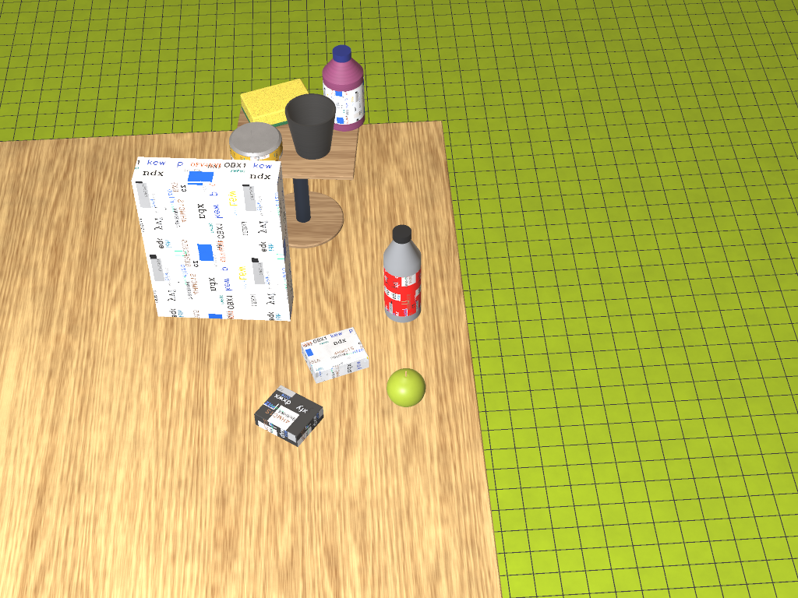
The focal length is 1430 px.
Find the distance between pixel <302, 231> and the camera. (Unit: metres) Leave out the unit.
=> 2.48
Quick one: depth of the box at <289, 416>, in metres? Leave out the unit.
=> 2.17
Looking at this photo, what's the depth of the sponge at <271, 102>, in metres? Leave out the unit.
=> 2.37
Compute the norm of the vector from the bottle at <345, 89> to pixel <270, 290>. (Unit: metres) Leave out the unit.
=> 0.35
